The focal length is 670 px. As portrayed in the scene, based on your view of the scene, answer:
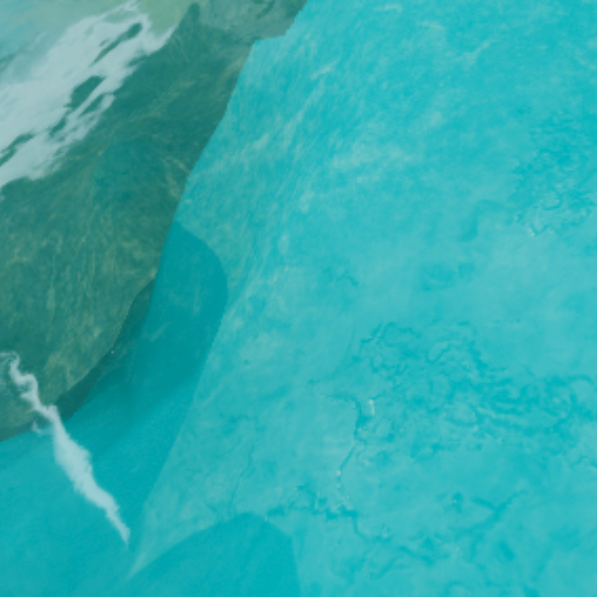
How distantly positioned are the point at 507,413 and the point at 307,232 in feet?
9.08

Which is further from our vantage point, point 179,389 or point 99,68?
point 99,68

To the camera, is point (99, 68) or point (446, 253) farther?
point (99, 68)

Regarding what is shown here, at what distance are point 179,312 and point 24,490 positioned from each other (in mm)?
3125

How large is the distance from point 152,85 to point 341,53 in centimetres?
1573

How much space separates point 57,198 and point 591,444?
15436 millimetres

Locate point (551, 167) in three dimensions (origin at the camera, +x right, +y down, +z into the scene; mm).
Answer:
(2120, -1096, 5677)

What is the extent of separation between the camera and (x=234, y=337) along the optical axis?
7.02 m

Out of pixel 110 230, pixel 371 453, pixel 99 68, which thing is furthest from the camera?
pixel 99 68

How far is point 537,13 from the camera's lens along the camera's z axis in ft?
22.0

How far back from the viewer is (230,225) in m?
9.06

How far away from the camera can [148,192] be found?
13.9m

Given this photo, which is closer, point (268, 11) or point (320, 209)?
point (320, 209)

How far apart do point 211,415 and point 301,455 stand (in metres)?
1.56

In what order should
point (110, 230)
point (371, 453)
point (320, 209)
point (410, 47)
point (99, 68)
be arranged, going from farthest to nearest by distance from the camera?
point (99, 68) > point (110, 230) > point (410, 47) > point (320, 209) > point (371, 453)

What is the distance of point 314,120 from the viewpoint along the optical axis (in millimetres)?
7901

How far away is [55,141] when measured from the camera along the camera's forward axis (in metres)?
21.8

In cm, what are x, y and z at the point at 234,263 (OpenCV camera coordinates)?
(-82, -43, 856)

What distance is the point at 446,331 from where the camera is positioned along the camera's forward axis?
5.29m

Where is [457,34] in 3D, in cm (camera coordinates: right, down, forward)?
(161, -267, 689)

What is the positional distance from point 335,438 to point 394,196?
7.45 feet

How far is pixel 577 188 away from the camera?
5408mm

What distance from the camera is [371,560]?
14.6 ft
